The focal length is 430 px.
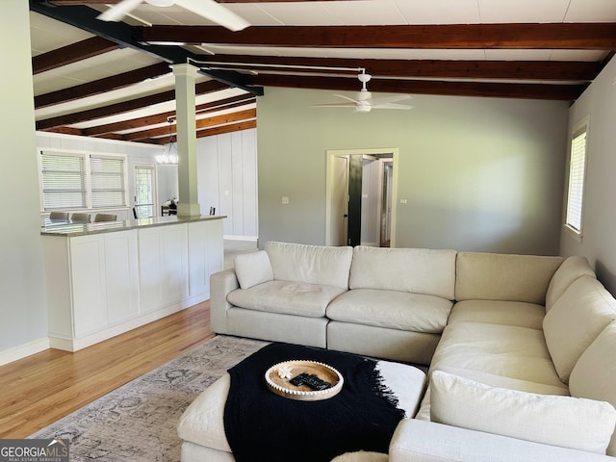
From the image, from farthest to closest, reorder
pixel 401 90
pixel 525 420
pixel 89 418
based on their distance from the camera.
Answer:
pixel 401 90
pixel 89 418
pixel 525 420

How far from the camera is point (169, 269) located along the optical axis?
4.61 m

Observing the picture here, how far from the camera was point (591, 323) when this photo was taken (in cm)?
209

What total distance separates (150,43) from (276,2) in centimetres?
194

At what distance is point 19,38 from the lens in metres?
3.32

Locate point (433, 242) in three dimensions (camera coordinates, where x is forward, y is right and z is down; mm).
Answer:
(6445, 1894, 167)

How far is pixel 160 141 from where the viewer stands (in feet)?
38.0

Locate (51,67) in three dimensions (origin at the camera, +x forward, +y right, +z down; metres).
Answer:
(5.04, -3.02, -1.92)

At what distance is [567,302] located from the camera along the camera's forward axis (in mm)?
2535

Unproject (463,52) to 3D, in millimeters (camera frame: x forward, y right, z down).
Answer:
(4211, 1532, -1759)

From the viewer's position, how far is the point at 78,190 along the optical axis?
9453mm

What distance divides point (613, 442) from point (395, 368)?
1.18m

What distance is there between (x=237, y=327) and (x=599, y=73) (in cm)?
394

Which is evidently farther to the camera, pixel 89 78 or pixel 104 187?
pixel 104 187

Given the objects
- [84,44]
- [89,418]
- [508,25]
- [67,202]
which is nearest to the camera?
[89,418]

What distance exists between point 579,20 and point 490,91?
257 cm

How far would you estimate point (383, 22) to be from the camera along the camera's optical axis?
11.6 feet

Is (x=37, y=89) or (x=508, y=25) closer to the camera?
(x=508, y=25)

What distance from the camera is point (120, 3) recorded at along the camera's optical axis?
2.44 metres

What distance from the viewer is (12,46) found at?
10.8 feet

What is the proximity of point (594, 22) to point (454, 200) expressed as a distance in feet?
11.3

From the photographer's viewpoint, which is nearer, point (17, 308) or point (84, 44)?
point (17, 308)

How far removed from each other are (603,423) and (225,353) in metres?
2.87
